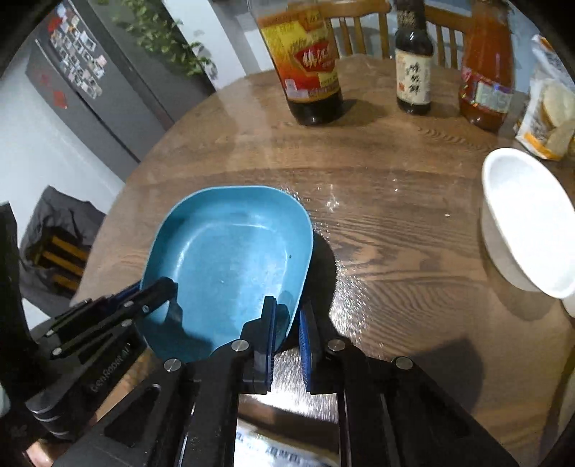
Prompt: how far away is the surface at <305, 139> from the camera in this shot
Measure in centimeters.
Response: It's about 21.7 centimeters away.

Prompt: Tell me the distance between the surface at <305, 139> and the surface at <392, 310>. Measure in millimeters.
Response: ~186 millimeters

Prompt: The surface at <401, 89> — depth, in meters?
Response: It's about 0.177 meters away.

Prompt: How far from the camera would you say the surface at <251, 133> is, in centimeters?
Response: About 25.3 centimeters.

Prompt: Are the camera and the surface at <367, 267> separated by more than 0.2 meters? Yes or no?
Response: no

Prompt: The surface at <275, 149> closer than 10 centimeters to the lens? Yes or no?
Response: no

